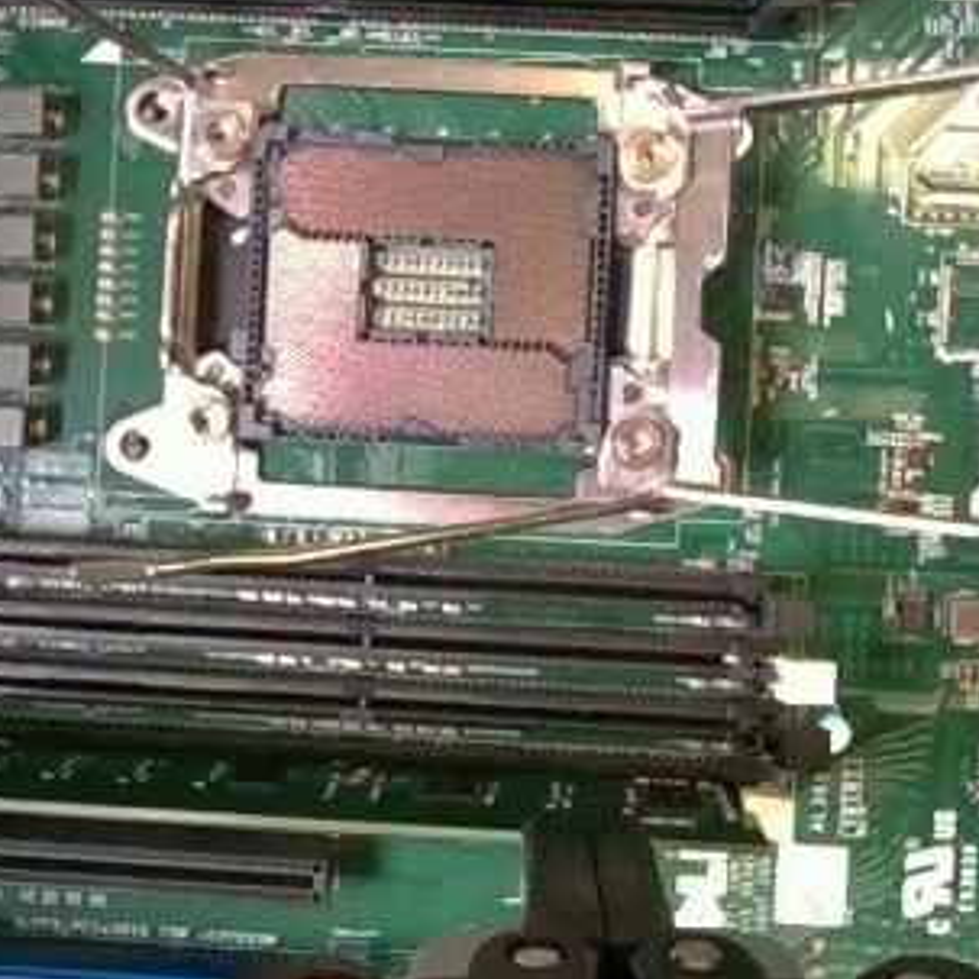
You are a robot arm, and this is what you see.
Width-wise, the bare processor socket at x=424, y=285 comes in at 5.8 cm.
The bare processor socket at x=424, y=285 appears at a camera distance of 21.0 cm.
